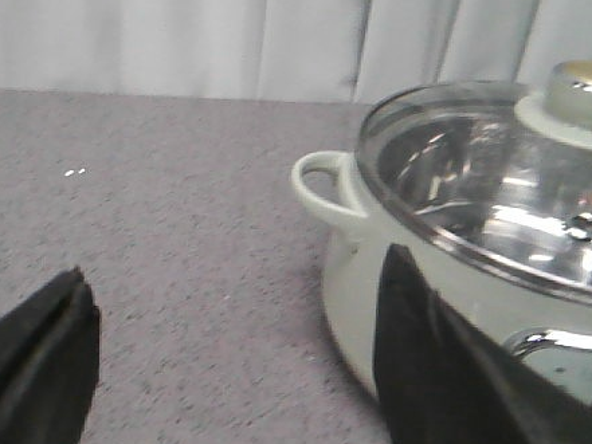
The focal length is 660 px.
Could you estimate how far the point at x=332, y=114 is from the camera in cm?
75.0
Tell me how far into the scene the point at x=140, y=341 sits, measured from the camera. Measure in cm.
43.2
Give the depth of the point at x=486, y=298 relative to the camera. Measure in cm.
31.4
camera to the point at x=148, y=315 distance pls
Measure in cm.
45.2
